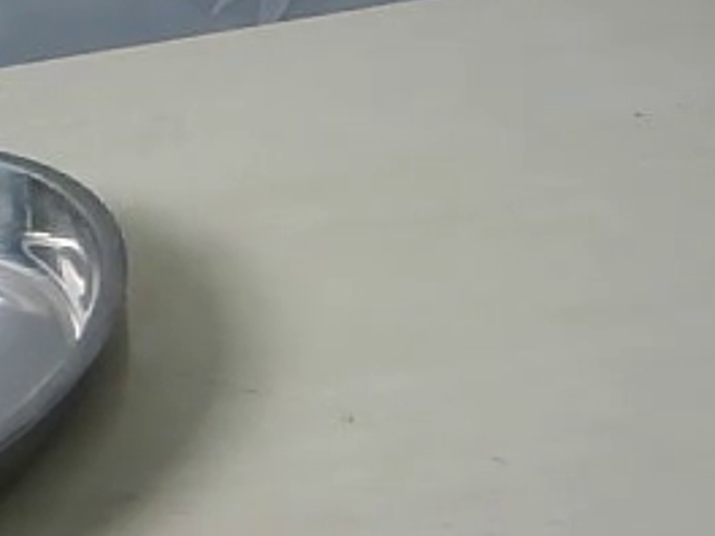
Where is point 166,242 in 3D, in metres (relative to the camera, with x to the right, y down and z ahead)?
(-0.075, -0.010, 0.519)

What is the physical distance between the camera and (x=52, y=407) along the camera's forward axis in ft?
1.25

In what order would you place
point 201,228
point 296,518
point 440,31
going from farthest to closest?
point 440,31 → point 201,228 → point 296,518

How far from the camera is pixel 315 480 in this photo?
395 millimetres

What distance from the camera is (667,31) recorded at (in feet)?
2.07

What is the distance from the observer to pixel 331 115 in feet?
1.95

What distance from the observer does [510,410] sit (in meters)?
0.41

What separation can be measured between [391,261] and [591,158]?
0.336ft

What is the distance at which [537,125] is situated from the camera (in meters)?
0.57

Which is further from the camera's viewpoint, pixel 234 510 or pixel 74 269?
pixel 74 269

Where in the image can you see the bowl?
(55, 355)

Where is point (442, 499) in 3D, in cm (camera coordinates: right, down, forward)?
(2.4, 6.7, 38.4)

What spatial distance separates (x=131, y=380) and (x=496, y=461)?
129 millimetres

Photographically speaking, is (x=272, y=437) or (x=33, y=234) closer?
(x=272, y=437)

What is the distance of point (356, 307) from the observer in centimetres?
47.0

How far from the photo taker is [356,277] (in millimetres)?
484

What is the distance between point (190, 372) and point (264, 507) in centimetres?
7.4

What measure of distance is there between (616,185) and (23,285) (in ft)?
0.75
